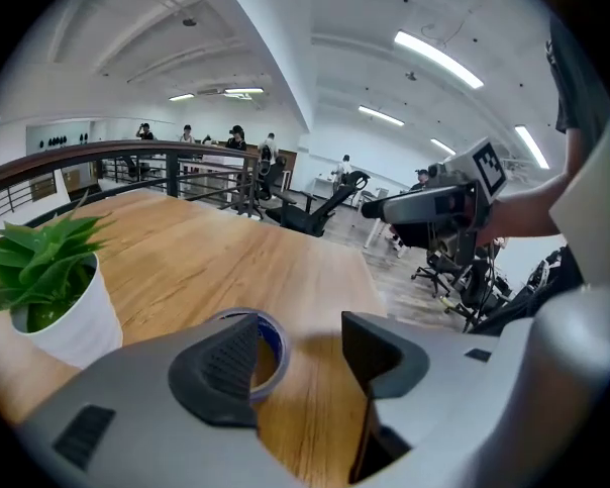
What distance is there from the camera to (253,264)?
29.5 centimetres

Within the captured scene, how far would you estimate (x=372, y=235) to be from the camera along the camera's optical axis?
2411 millimetres

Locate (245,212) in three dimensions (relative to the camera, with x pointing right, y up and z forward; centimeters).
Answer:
(-89.6, 47.7, 218.5)

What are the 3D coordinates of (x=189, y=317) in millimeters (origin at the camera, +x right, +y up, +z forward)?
(-150, -97, 157)

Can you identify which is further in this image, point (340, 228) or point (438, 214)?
point (340, 228)

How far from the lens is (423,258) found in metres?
2.968

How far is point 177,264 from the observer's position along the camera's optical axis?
22.5cm

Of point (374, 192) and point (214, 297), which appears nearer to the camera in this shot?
point (214, 297)

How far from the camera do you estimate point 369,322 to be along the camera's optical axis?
0.074 m

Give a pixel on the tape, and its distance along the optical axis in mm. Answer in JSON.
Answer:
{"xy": [270, 343], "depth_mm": 166}

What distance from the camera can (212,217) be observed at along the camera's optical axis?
42.3cm

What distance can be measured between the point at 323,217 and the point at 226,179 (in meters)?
1.593

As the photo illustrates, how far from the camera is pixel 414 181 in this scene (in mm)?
4566

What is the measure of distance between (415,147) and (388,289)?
17.431 feet

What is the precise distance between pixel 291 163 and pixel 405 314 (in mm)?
5148

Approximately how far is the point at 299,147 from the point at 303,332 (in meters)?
5.458

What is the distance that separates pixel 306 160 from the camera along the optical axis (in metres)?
4.734

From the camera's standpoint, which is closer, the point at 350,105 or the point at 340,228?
the point at 340,228
